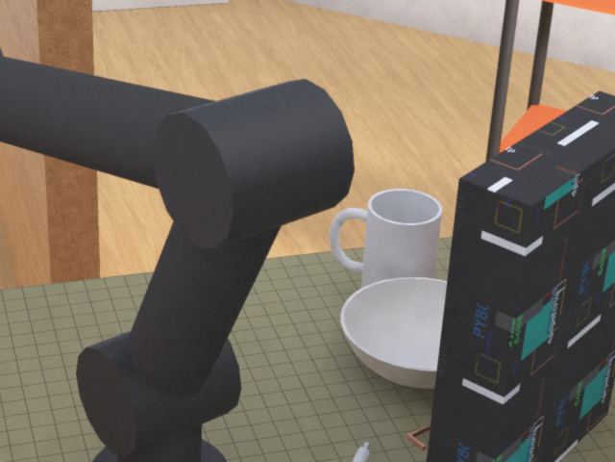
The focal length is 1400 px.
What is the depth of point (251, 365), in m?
1.25
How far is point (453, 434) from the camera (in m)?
1.05
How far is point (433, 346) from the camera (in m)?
1.29
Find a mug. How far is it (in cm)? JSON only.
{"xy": [393, 239], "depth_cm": 129.4}
